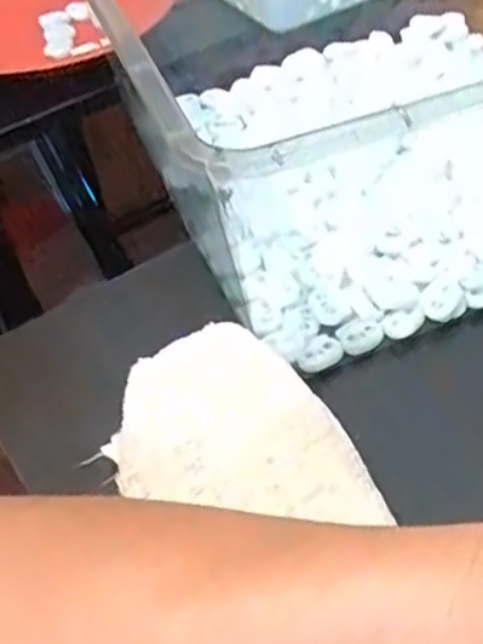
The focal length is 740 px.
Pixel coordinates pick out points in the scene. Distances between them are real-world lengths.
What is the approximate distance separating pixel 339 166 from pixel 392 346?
0.123m

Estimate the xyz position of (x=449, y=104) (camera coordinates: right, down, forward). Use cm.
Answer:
(6.8, -7.1, 23.8)

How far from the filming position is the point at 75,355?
0.414 meters

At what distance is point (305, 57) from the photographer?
0.517m

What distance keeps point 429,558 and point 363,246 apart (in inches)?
8.83

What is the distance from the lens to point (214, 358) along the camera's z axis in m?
0.306

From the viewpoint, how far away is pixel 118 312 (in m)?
0.412

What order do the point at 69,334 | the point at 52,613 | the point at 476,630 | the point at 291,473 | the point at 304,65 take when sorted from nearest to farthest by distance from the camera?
the point at 476,630, the point at 52,613, the point at 291,473, the point at 69,334, the point at 304,65

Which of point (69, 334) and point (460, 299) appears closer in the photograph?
point (460, 299)

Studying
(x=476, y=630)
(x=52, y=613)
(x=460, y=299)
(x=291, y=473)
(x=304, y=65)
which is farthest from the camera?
(x=304, y=65)

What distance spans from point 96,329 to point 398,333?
0.163 meters

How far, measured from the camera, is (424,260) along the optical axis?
374 millimetres

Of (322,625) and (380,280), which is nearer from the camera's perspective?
(322,625)

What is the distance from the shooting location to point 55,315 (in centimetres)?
39.3

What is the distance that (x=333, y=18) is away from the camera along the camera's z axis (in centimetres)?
58.3

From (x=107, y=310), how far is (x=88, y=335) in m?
0.017

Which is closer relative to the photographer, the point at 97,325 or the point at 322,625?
the point at 322,625

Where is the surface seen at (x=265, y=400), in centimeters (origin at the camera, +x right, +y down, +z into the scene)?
(1.0, 3.1, 29.2)

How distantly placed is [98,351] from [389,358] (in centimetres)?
16.4

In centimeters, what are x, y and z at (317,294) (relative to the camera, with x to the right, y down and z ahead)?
(3.8, -1.3, 36.4)

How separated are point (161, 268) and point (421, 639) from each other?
27.0cm

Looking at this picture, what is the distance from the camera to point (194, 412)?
297mm

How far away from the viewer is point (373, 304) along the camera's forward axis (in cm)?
36.2
